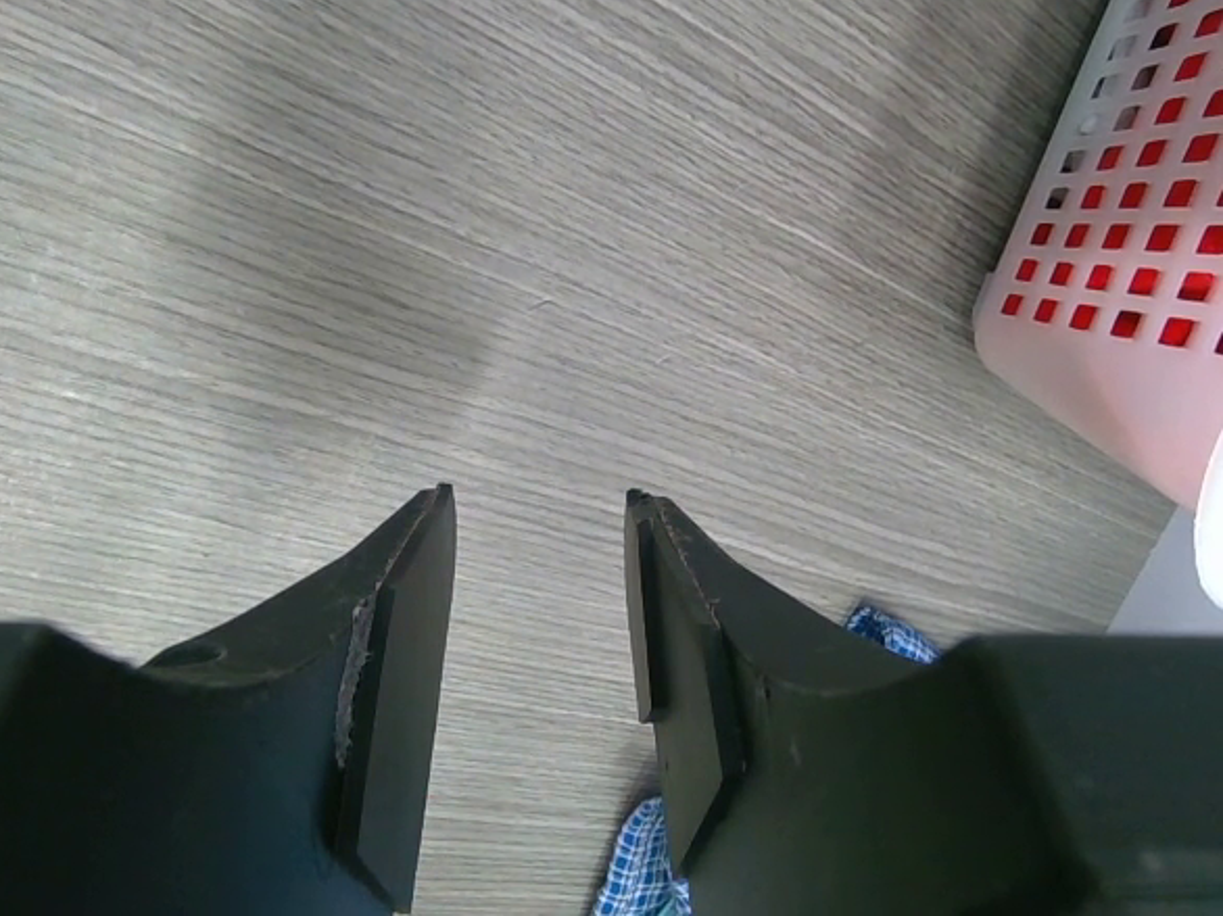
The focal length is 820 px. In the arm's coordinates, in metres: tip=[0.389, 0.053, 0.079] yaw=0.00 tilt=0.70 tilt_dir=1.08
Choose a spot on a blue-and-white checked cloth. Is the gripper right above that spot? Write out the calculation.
Blue-and-white checked cloth: pixel (641, 885)
Going straight down, the gripper lands at: (454, 423)
Gap right in the image ≈ 0.058 m
Gap up in the image ≈ -0.163 m
Image right, in the arm's axes = (cos(yaw), sin(yaw)) = (cos(0.00), sin(0.00)) = (1.000, 0.000)
Image up, in the arm's axes = (-sin(yaw), cos(yaw)) = (0.000, 1.000)
Move = gap right · image right + gap up · image up = 0.058 · (1.000, 0.000) + (-0.163) · (0.000, 1.000) = (0.058, -0.163) m
New position = tip + move = (0.389, 0.053) + (0.058, -0.163) = (0.447, -0.110) m
Length of the move = √(0.058² + (-0.163)²) = 0.173 m
Lined up (within 0.02 m)? 0.173 ≥ 0.02, so no
